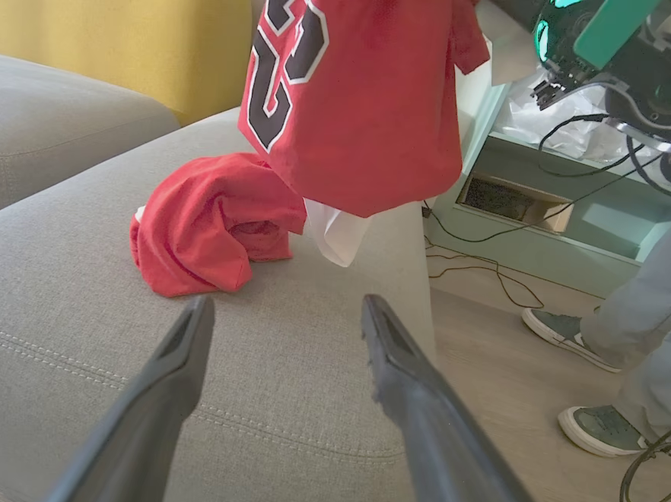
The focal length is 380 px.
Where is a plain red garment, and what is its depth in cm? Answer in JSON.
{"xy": [201, 228], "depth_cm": 31.9}
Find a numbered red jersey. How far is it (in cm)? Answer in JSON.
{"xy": [360, 114], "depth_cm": 22.7}
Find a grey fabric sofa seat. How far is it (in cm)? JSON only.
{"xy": [42, 304], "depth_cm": 31.8}
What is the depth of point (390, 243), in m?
0.508
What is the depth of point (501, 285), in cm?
122.0
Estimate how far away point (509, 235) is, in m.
1.290
